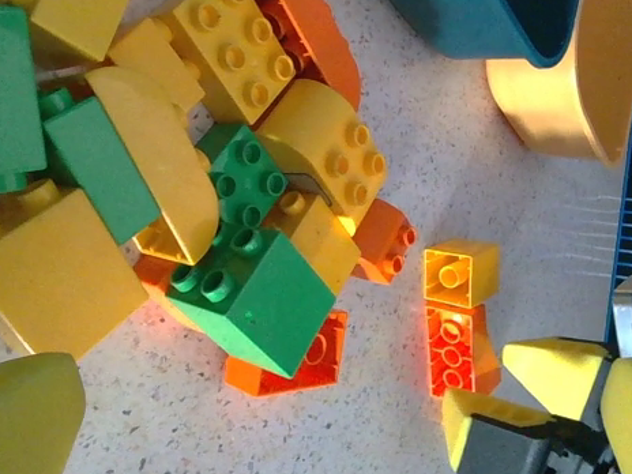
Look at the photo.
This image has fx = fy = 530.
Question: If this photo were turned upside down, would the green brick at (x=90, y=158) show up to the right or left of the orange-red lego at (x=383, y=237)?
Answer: Right

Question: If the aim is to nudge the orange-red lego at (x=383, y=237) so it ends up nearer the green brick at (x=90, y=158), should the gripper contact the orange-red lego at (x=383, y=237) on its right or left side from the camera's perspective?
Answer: Right

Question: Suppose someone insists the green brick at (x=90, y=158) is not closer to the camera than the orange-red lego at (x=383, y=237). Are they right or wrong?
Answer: Wrong

